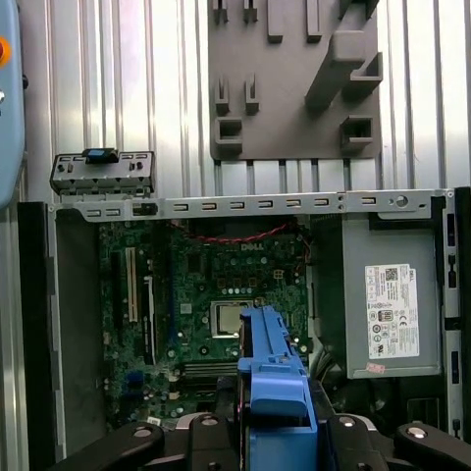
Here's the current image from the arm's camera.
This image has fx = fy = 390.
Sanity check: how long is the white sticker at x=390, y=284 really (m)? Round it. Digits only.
0.08
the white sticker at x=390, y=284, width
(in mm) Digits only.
42
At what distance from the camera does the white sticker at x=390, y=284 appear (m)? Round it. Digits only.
0.32
